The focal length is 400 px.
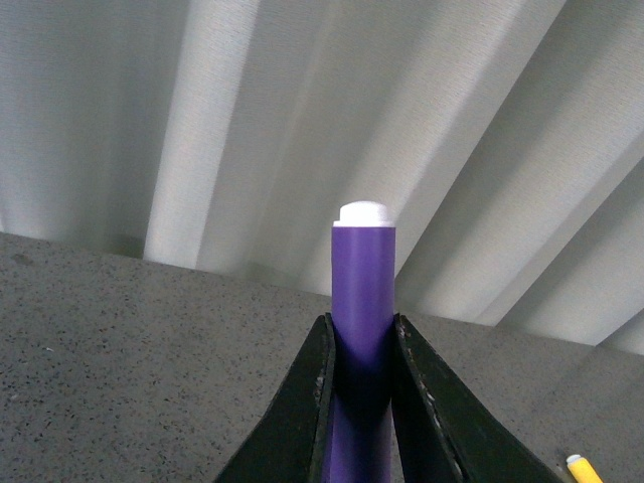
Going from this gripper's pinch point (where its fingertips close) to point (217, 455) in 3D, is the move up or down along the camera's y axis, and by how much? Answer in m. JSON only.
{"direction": "down", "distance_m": 0.101}

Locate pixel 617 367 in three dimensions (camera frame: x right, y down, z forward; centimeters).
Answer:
(37.6, 15.3, 50.6)

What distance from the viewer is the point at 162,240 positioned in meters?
0.34

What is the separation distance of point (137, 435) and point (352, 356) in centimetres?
19.7

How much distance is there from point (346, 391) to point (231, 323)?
24.8cm

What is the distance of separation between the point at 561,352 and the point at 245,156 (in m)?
0.44

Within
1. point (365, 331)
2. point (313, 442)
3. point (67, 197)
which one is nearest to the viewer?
point (313, 442)

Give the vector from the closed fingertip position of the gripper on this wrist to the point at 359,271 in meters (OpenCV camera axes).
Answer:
(-0.001, -0.016, -0.014)

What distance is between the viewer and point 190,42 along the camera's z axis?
0.842 feet

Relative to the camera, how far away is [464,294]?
1.427ft

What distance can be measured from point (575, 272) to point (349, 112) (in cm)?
33.2

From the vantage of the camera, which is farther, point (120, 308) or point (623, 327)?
point (623, 327)

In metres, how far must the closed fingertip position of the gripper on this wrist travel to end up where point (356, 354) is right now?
0.01

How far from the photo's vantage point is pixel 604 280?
1.526 feet

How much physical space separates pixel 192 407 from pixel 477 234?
307 mm

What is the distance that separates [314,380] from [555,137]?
0.36m

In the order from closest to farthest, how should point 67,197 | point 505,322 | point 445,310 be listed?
1. point 67,197
2. point 445,310
3. point 505,322

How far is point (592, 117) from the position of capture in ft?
1.08

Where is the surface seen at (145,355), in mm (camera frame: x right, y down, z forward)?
(-119, 73, 270)

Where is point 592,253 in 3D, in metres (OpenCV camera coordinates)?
(0.305, 0.007, 0.449)

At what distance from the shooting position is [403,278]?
0.44 m

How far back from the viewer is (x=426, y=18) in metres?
0.29

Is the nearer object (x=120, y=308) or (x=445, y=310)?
(x=120, y=308)

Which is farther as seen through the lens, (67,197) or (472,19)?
(67,197)

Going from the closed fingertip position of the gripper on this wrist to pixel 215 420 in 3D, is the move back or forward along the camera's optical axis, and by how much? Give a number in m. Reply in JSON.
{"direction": "forward", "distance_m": 0.150}

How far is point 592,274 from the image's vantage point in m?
0.46

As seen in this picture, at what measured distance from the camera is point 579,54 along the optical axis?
1.034 feet
